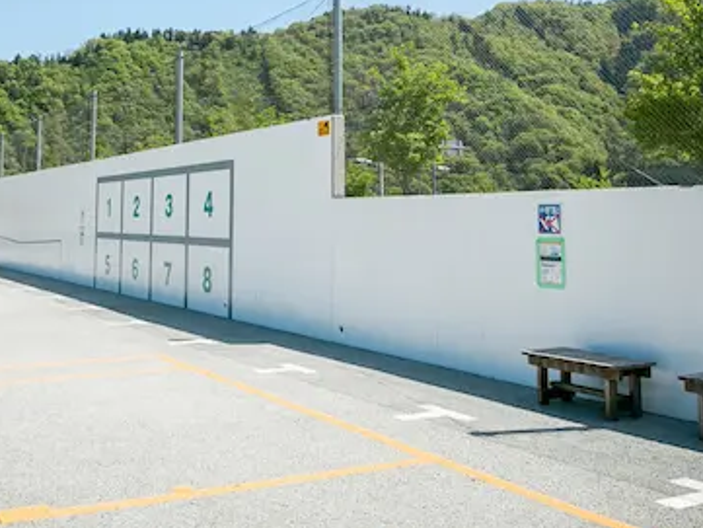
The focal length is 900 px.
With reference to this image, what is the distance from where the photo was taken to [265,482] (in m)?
5.70

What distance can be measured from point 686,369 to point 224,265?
8.98 m

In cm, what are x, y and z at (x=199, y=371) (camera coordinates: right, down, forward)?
(-168, 111, 982)

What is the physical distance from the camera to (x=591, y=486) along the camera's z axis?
19.2 ft

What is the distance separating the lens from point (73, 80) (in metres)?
35.0

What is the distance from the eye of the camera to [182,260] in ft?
56.0

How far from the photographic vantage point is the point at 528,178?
10.3 m

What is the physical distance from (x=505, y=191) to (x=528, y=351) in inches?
70.6

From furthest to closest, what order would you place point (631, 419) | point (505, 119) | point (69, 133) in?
1. point (69, 133)
2. point (505, 119)
3. point (631, 419)

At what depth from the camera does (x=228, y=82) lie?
1733 centimetres

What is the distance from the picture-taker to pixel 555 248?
8.95 m

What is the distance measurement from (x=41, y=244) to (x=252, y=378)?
760 inches

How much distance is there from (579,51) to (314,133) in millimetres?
4279

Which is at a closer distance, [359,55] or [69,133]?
[359,55]

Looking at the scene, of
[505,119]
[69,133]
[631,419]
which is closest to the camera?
[631,419]

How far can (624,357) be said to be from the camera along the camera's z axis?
8299mm

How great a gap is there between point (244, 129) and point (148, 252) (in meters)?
4.60

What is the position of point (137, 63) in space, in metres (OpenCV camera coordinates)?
(-6.47, -6.05, 25.86)

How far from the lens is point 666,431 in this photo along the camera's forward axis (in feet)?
24.4

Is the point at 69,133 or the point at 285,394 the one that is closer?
the point at 285,394

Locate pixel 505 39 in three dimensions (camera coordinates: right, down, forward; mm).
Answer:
(1699, -2564, 10143)

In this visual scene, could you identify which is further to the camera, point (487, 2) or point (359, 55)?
point (359, 55)

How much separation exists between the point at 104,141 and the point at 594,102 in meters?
16.5
